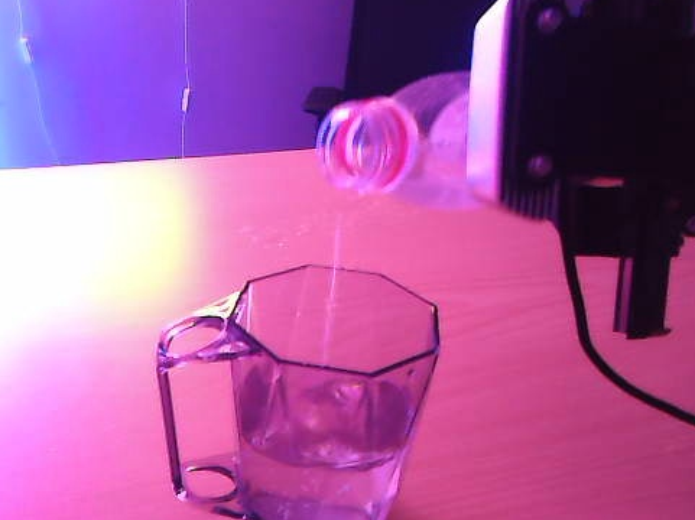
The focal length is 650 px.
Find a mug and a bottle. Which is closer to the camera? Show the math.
Mug: pixel (331, 348), depth ≈ 29.1 cm
Bottle: pixel (402, 143), depth ≈ 23.6 cm
Compare the depths: 23.6 < 29.1
Closer to the camera: bottle
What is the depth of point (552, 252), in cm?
55.4
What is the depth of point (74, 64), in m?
1.722
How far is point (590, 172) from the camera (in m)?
0.219
